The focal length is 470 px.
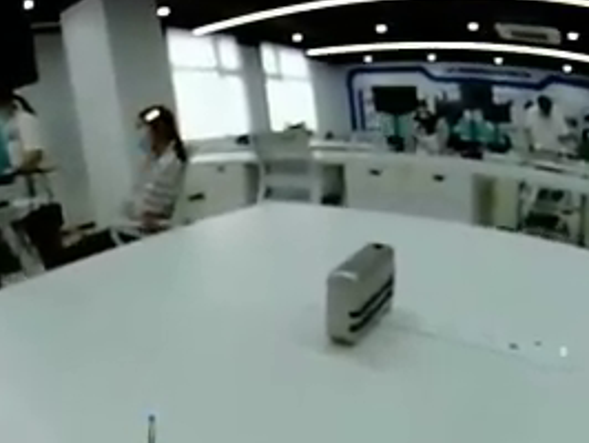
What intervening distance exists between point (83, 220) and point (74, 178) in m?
0.461

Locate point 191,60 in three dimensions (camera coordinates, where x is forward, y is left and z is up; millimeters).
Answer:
(5532, 1117, 2034)

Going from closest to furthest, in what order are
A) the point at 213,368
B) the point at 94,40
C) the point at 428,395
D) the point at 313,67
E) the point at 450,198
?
the point at 428,395
the point at 213,368
the point at 450,198
the point at 94,40
the point at 313,67

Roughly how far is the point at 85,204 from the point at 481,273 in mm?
4598

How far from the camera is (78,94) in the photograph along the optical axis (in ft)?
13.304

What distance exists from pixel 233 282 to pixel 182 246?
9.23 inches

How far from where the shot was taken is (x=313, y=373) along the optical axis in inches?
14.57

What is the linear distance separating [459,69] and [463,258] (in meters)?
6.292

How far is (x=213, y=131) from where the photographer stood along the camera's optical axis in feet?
19.059

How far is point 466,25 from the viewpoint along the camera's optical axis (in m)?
5.585

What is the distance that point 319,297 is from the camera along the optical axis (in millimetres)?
542

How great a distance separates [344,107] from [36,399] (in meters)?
7.341

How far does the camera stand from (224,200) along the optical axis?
3.457m

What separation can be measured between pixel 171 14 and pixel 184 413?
5635 millimetres

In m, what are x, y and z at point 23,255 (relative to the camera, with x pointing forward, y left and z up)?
(2.022, 1.315, -0.124)

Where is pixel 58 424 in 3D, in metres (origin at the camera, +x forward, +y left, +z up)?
(0.283, 0.168, -0.145)

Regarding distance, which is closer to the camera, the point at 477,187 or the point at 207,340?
the point at 207,340

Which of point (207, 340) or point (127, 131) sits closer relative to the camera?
point (207, 340)

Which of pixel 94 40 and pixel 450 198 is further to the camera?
pixel 94 40

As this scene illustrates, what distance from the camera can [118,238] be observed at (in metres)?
2.046

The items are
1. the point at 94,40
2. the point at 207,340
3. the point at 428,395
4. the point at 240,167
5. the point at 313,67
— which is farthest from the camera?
the point at 313,67

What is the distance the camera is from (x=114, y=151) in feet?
13.052

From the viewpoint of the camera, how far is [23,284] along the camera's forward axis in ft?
2.085
